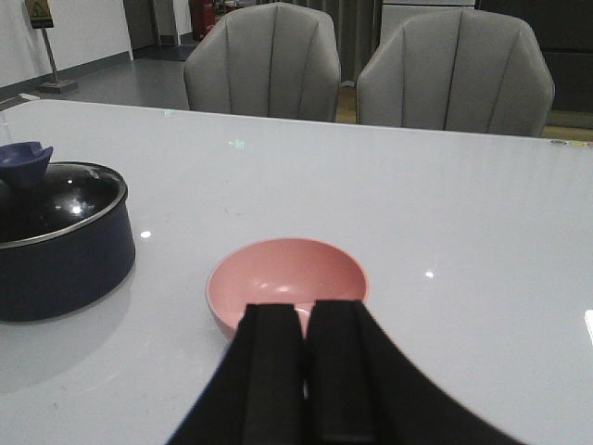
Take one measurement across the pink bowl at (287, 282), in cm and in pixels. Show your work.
Real span ≈ 13.6 cm
Edges: (205, 290), (367, 282)
Apparent span = √((367 − 205)² + (290 − 282)²) = 162 px
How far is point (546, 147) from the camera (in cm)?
78.4
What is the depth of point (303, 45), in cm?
135.2
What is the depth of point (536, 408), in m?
0.34
